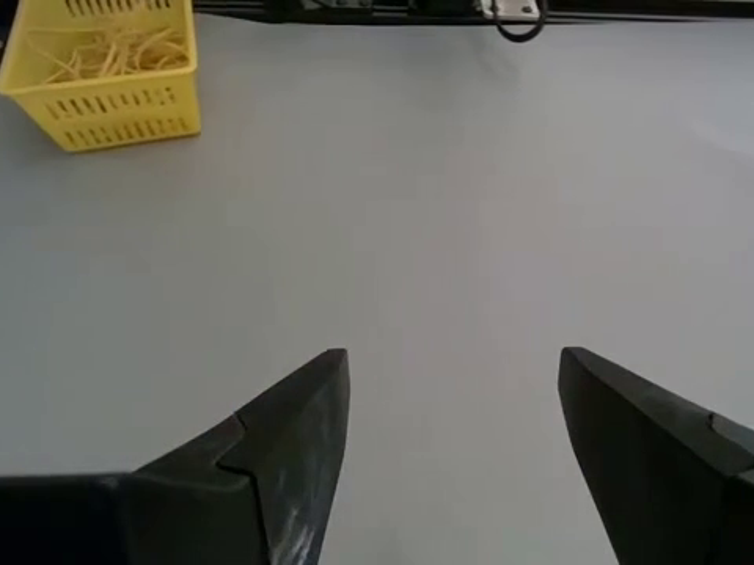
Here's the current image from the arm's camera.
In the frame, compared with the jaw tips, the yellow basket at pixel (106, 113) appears higher.
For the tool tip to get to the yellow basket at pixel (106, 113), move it 20.3 cm to the left, 4.5 cm up and 24.2 cm forward.
